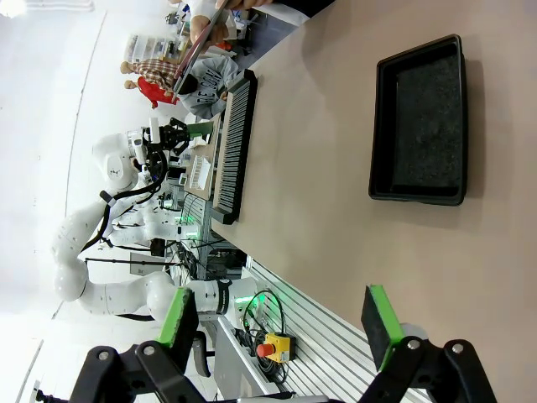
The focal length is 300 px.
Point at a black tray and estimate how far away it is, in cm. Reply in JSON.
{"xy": [419, 117], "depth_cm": 32.2}
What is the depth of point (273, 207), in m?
0.702
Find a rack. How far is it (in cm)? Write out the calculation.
Location: (233, 143)
Endpoints: (222, 224), (243, 71)
Apparent size = sqrt((243 - 222)**2 + (224 - 71)**2) = 154 px
True size ~ 47.9 cm
Depth = focal length * true size / apparent size = 300 * 47.9 / 154 = 93.3 cm
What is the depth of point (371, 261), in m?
0.401
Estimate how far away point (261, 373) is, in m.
0.931
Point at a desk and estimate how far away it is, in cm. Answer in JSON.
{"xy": [327, 211], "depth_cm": 50.7}
